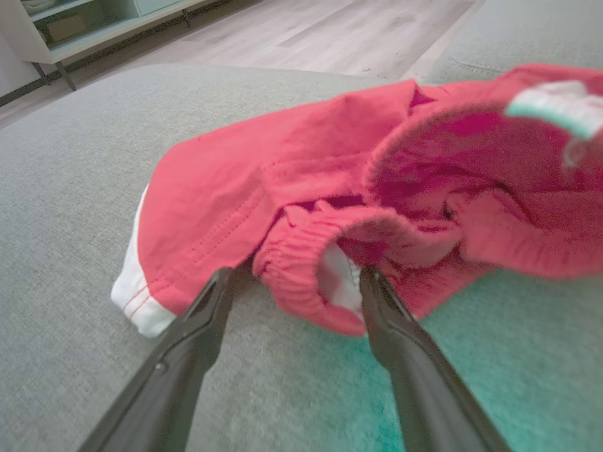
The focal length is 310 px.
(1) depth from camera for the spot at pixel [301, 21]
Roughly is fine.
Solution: About 1877 mm.
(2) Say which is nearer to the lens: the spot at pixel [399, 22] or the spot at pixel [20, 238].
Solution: The spot at pixel [20, 238].
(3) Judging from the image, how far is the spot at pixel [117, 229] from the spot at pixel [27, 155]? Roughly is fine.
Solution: About 184 mm.
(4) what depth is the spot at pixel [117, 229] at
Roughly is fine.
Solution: About 176 mm.
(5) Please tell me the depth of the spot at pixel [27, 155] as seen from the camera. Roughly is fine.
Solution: About 272 mm.
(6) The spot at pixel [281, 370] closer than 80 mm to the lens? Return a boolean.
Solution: False
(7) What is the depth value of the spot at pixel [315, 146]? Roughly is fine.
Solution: About 126 mm.
